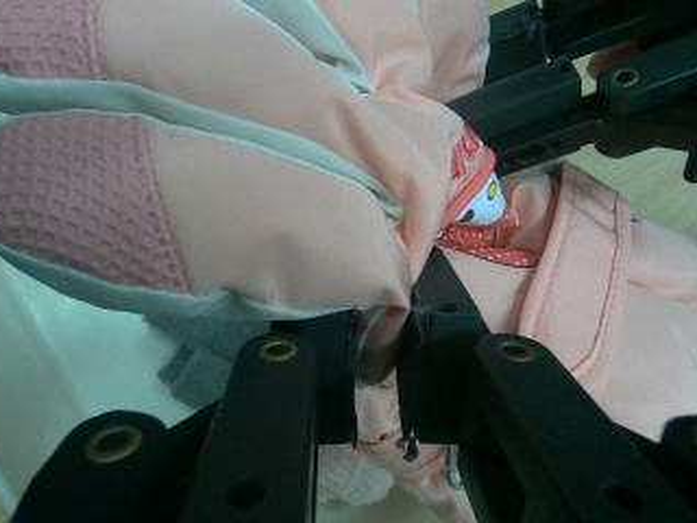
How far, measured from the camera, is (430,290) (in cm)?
8.3

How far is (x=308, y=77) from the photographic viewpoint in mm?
68

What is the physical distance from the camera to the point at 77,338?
0.237 m

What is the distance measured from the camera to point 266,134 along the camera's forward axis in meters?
0.068

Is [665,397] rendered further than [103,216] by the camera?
Yes

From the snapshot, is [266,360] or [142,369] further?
[142,369]

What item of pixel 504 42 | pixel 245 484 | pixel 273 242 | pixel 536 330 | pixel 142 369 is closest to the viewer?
pixel 245 484

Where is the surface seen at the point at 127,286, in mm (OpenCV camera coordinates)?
(-30, 3, 62)

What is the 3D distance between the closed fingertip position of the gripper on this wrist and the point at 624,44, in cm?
9.6

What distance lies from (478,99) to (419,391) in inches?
2.65

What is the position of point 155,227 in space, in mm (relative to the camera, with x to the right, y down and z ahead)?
(-26, -4, 62)

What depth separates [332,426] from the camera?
0.263 ft

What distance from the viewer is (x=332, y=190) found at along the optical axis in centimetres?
7.1

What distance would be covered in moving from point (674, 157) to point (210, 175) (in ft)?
1.661

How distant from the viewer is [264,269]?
0.225 feet

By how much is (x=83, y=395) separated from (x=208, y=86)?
221mm

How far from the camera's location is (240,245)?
0.066m

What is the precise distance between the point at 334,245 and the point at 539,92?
0.216 ft

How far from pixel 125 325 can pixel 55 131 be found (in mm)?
210

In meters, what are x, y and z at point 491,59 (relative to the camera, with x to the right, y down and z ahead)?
(0.038, -0.053, 0.127)

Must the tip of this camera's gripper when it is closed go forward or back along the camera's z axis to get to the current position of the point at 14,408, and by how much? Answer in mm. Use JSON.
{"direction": "forward", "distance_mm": 103}

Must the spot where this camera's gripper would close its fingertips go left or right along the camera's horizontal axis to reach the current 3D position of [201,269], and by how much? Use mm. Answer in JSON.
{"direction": "left", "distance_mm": 24}

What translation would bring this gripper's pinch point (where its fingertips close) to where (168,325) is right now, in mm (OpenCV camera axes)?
(-101, 27, 137)

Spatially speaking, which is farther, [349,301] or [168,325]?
[168,325]

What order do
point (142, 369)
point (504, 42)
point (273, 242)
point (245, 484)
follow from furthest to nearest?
1. point (142, 369)
2. point (504, 42)
3. point (273, 242)
4. point (245, 484)

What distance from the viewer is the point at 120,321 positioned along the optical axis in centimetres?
24.6
